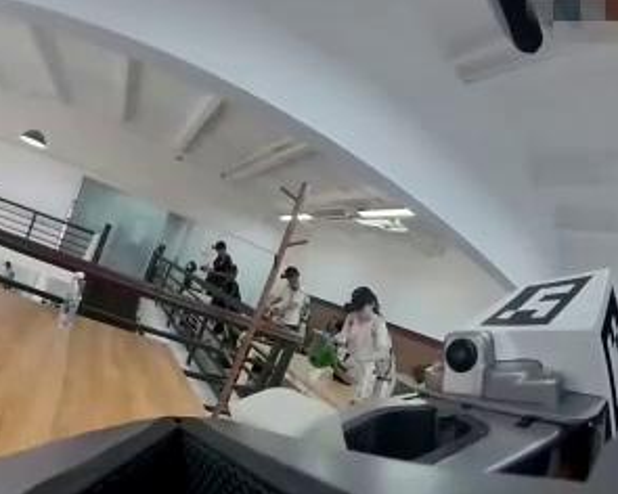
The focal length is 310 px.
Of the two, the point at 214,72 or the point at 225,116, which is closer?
the point at 214,72

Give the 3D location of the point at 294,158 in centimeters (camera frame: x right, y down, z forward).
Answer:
(-19.9, -147.9, 534.1)

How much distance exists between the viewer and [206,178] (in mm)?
7084

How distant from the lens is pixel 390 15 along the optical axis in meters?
2.234

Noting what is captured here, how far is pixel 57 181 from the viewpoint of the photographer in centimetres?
552.5

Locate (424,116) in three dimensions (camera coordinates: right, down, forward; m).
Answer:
(0.917, -0.981, 2.481)

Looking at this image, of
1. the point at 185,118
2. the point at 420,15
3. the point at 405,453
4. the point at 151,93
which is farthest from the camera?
the point at 185,118

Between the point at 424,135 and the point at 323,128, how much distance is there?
976 mm

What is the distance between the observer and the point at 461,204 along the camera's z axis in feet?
8.913

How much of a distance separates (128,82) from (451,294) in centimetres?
633.4

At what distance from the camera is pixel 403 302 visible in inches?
229.54

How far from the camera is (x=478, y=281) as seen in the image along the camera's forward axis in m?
5.122

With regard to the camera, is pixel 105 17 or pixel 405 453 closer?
pixel 405 453

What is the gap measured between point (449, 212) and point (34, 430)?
2806mm

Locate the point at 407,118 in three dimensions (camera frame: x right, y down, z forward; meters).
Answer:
(0.749, -0.921, 2.369)

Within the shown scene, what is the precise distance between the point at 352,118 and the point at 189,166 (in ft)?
18.971

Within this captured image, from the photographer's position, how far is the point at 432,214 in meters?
2.510

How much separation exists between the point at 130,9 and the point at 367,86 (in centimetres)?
154.7

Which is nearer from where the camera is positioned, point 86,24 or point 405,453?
point 405,453

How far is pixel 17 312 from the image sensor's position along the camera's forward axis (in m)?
0.814

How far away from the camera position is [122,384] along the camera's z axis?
0.800 metres

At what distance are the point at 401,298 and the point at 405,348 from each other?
2.846 feet

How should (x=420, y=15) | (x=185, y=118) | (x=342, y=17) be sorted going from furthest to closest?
(x=185, y=118), (x=420, y=15), (x=342, y=17)
